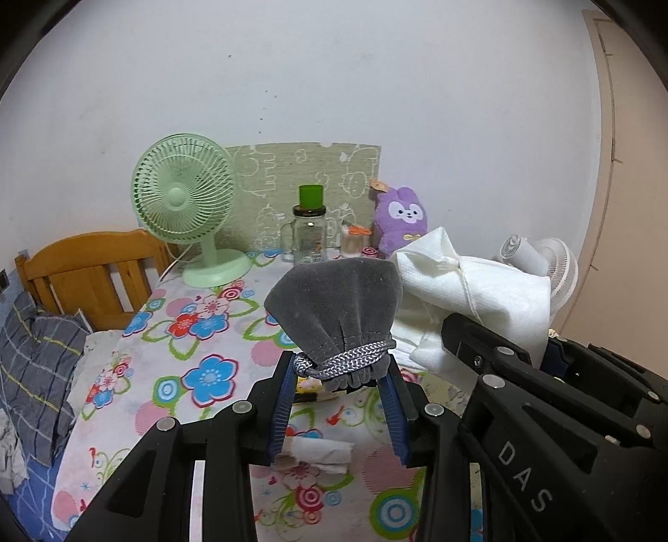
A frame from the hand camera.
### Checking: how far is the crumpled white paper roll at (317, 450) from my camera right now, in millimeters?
~210 millimeters

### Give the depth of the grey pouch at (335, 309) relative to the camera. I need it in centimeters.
~9.7 centimeters

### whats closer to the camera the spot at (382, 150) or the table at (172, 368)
the table at (172, 368)

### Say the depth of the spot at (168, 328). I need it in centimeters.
~38.7 centimeters

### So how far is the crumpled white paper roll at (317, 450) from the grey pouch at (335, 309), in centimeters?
~19.6 centimeters

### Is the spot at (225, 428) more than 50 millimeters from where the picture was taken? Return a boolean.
true

